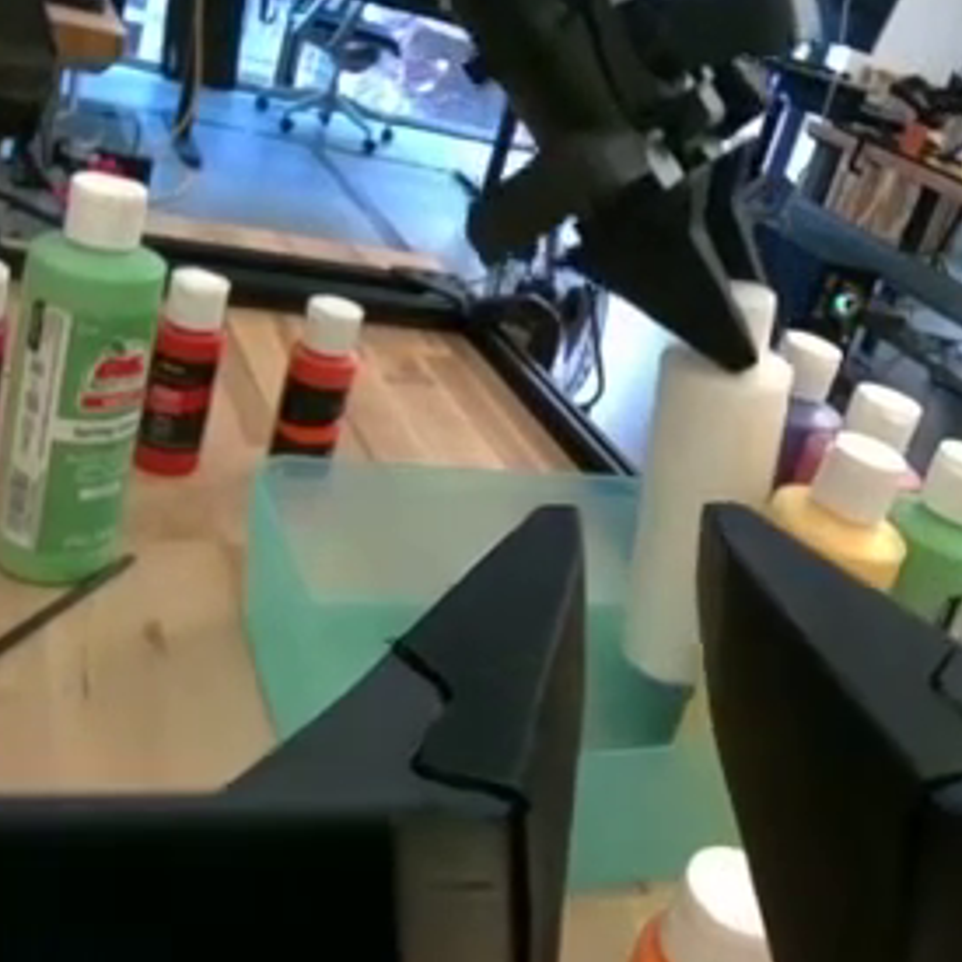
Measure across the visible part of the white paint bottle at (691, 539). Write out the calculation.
Actual size: about 16.1 cm
Endpoints: (662, 682), (746, 281)
Apparent size = sqrt((746 - 662)^2 + (682 - 281)^2) = 410 px
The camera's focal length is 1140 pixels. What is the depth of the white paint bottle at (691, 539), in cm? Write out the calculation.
Depth = focal length * actual size / apparent size = 1140 * 16.1 / 410 = 44.8 cm
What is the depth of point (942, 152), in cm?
354.3
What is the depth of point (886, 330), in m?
3.65
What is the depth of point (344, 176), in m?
4.36
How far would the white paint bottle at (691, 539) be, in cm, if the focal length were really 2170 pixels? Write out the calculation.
Depth = focal length * actual size / apparent size = 2170 * 16.1 / 410 = 85.2 cm
